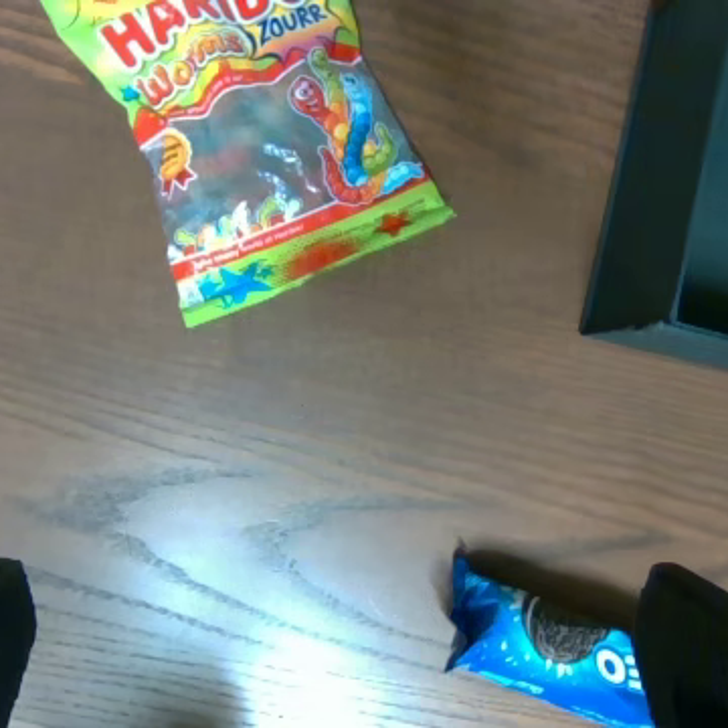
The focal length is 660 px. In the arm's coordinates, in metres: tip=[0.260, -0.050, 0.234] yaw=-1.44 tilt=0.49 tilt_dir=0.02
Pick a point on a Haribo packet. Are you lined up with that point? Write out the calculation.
Haribo packet: pixel (294, 189)
Spot straight below the gripper: (297, 444)
Error right in the image: about -0.004 m
Error up in the image: about 0.123 m
Image right, in the arm's axes = (cos(yaw), sin(yaw)) = (cos(-1.44), sin(-1.44)) = (0.130, -0.991)
Image up, in the arm's axes = (-sin(yaw), cos(yaw)) = (0.991, 0.130)
Move = error right * image right + error up * image up = -0.004 * (0.130, -0.991) + 0.123 * (0.991, 0.130) = (0.121, 0.020) m
Goal = tip + move = (0.260, -0.050) + (0.121, 0.020) = (0.381, -0.030) m
Length of the move = sqrt(0.121^2 + 0.020^2) = 0.123 m
Lined up (within 0.02 m)? 0.123 >= 0.02, so no
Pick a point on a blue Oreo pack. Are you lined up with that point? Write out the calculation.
Blue Oreo pack: pixel (551, 656)
Spot straight below the gripper: (297, 444)
Error right in the image: about 0.117 m
Error up in the image: about -0.093 m
Image right, in the arm's axes = (cos(yaw), sin(yaw)) = (cos(-1.44), sin(-1.44)) = (0.130, -0.991)
Image up, in the arm's axes = (-sin(yaw), cos(yaw)) = (0.991, 0.130)
Move = error right * image right + error up * image up = 0.117 * (0.130, -0.991) + (-0.093) * (0.991, 0.130) = (-0.077, -0.128) m
Goal = tip + move = (0.260, -0.050) + (-0.077, -0.128) = (0.183, -0.178) m
Length of the move = sqrt((-0.077)^2 + (-0.128)^2) = 0.149 m
Lined up (within 0.02 m)? 0.149 >= 0.02, so no
